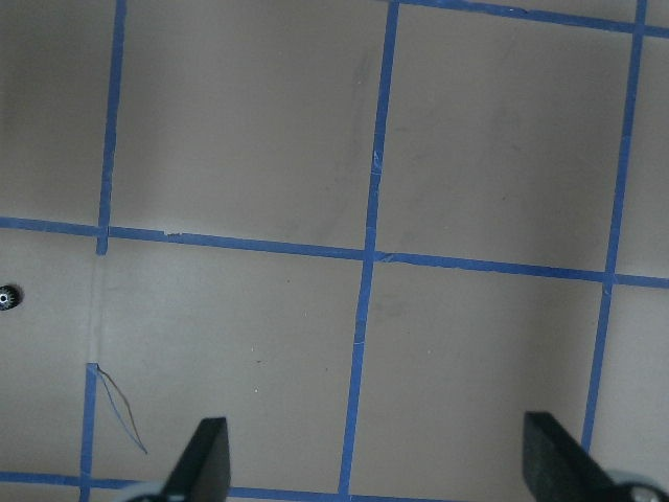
<question>Which side of the fingers is the small toothed bearing gear at pixel x=10, y=295 on, and how far over? I need it in centimeters. No need to be exact.</question>
<answer>Left 31cm</answer>
<question>Camera-to-small toothed bearing gear at pixel x=10, y=295 range? I need it in centimeters. No need to be exact.</question>
<answer>43cm</answer>
